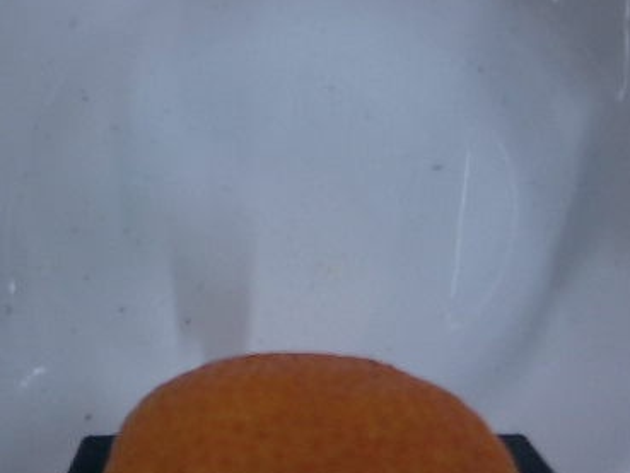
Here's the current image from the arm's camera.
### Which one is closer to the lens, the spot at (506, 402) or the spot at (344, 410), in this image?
Of the spot at (506, 402) and the spot at (344, 410), the lower depth value goes to the spot at (344, 410).

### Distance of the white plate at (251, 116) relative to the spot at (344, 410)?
The spot at (344, 410) and the white plate at (251, 116) sit about 5.2 centimetres from each other.

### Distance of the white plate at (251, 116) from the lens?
Looking through the camera, the white plate at (251, 116) is about 13.6 centimetres away.

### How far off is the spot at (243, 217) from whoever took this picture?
The spot at (243, 217) sits 14.3 centimetres from the camera.

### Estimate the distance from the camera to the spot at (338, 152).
The range from the camera to the spot at (338, 152) is 14.2 centimetres.

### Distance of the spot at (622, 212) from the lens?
The spot at (622, 212) has a depth from the camera of 15.3 centimetres.

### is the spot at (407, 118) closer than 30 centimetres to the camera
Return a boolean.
true

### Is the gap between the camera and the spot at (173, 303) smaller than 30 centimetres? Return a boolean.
true

